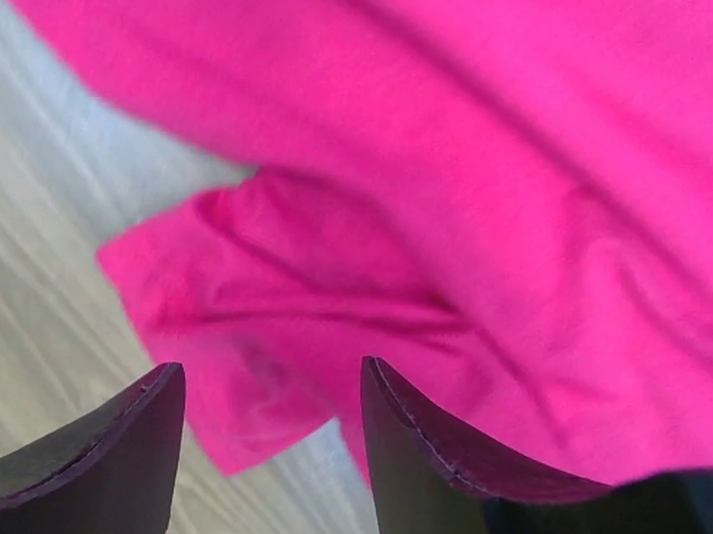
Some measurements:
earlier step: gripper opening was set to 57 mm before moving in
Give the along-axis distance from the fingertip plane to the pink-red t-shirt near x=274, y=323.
3.5 centimeters.
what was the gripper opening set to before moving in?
57 mm
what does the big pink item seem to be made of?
soft fabric
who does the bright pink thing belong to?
can't tell from the photo
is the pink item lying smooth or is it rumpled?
it's rumpled, with several creases and folds running across it.
